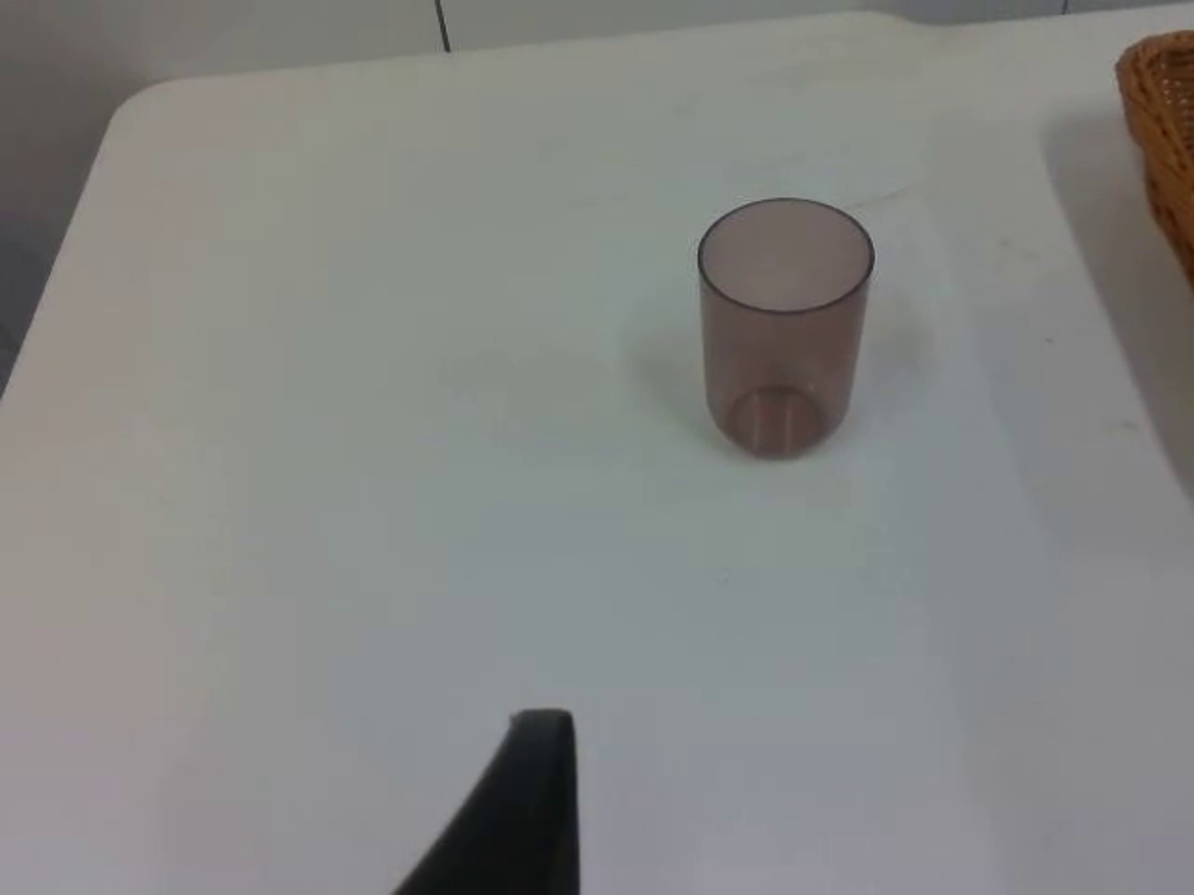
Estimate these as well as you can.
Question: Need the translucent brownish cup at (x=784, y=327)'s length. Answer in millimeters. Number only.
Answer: 110

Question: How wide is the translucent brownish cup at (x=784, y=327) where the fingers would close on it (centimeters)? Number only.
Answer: 6.4

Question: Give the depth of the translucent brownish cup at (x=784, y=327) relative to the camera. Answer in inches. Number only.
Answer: 17.1

